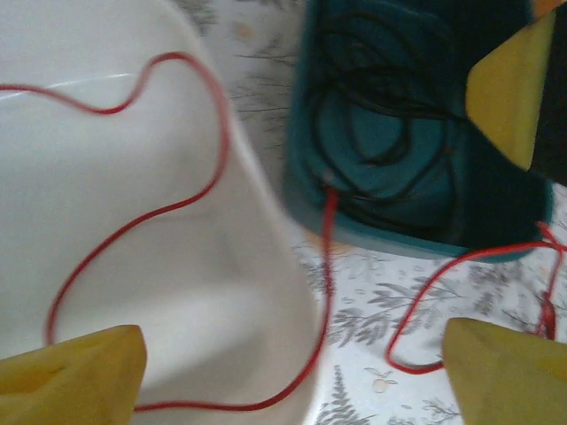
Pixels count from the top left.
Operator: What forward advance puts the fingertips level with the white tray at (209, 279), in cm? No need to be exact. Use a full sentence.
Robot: The approach depth from the fingertips to the white tray at (209, 279) is about 10cm.
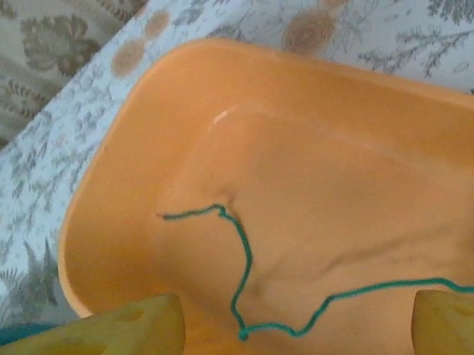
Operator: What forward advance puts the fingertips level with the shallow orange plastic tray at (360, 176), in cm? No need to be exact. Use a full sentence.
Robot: The approach depth from the fingertips to the shallow orange plastic tray at (360, 176) is about 14cm.
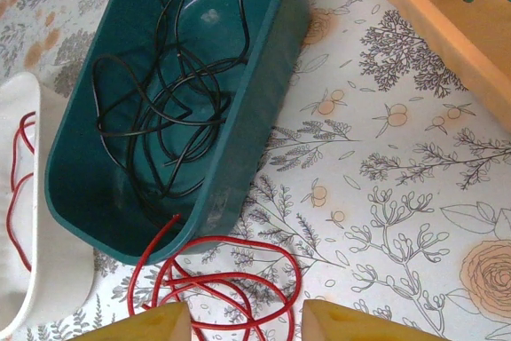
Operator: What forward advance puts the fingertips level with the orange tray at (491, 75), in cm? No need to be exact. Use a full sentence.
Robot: The approach depth from the fingertips to the orange tray at (491, 75) is about 7cm.
